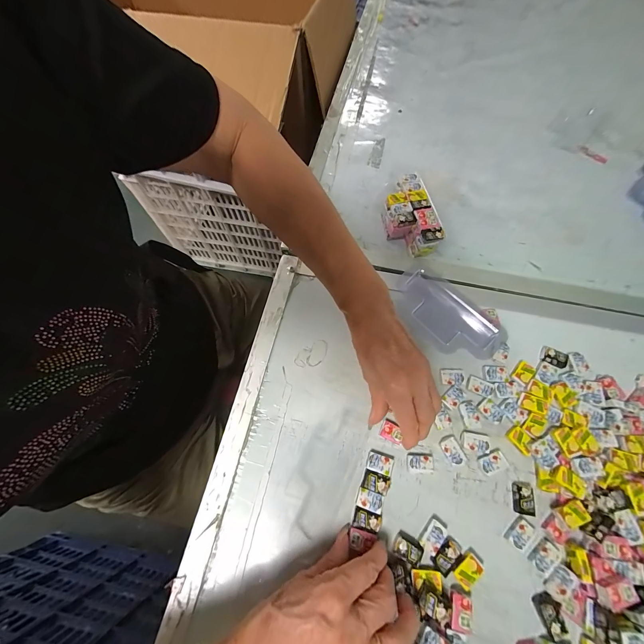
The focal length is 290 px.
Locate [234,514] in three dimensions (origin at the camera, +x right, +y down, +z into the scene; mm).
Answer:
(-86, 189, 282)

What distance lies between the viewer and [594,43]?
0.61 metres

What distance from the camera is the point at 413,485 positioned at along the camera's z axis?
0.952 ft

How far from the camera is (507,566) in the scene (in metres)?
0.27

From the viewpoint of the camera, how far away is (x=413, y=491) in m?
0.29

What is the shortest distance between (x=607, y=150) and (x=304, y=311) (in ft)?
1.85

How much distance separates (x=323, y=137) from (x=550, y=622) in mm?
644

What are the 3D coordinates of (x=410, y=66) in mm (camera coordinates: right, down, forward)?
(174, -502, 565)

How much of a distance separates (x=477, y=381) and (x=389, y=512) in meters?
0.17

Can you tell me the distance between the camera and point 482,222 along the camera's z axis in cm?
41.8

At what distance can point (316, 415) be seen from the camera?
1.039 feet

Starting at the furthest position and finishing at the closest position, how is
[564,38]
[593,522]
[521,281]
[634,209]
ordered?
[564,38], [634,209], [521,281], [593,522]

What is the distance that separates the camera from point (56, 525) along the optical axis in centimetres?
83.1

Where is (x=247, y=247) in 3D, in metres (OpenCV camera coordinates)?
(-0.263, -0.262, 1.017)

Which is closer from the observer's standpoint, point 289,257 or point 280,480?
point 280,480

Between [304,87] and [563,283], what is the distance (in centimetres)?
50.5

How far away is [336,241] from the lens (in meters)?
0.26

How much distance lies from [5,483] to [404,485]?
309 mm

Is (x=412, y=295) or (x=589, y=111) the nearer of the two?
(x=412, y=295)

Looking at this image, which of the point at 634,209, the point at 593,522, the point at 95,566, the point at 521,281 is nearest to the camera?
the point at 593,522

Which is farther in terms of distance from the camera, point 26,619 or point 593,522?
point 26,619

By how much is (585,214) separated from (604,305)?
0.15 metres

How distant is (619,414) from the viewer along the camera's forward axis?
0.975 feet
